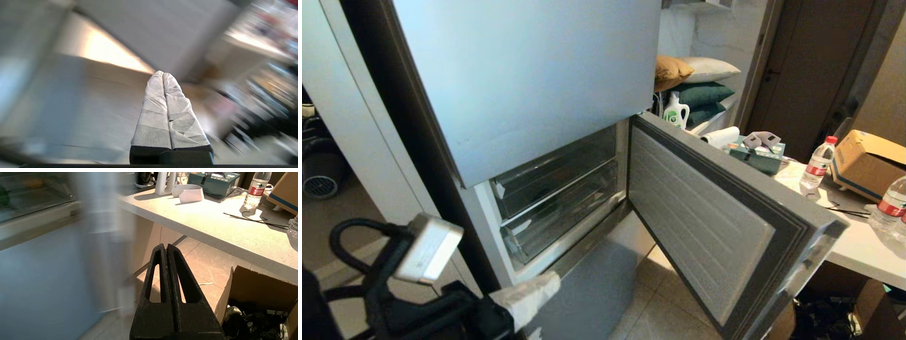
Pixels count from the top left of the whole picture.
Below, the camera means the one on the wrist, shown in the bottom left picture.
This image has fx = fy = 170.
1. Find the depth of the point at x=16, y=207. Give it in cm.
61.1 centimeters.
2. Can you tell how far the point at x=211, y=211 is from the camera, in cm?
71.4 centimeters.
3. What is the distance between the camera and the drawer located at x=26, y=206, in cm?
63.0 centimeters.
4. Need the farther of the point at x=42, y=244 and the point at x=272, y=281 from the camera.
The point at x=272, y=281.
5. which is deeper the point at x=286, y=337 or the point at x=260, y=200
The point at x=286, y=337.
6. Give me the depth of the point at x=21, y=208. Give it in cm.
62.1 centimeters.
